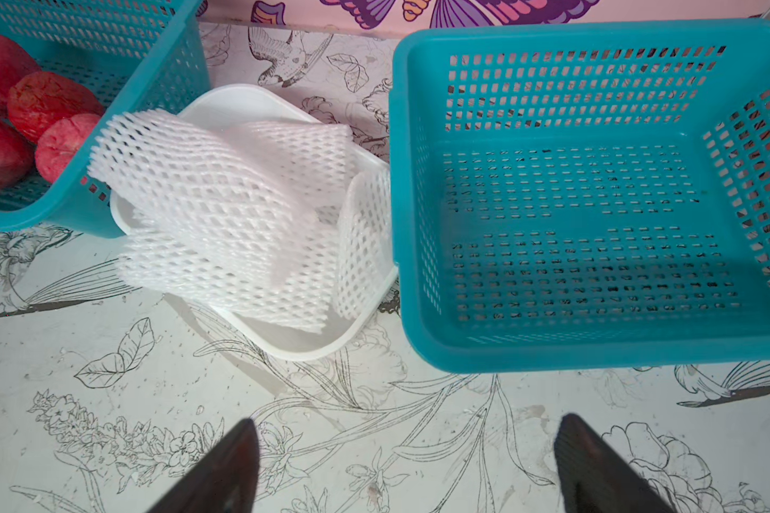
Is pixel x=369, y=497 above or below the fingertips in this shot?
Pixel x=369, y=497 appears below the fingertips in the shot.

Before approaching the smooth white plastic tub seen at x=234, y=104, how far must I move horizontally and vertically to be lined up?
The sideways and vertical offset from the gripper's axis to the smooth white plastic tub is 16.9 cm to the left and 3.8 cm up.

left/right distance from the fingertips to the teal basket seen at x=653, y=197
Measured left/right from the fingertips, the teal basket seen at x=653, y=197 sits 24.4 cm to the right.

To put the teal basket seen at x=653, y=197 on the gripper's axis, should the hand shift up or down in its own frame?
In the gripper frame, the vertical direction toward the teal basket seen at x=653, y=197 is down.

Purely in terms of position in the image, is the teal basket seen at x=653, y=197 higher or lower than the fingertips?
The teal basket seen at x=653, y=197 is higher in the image.

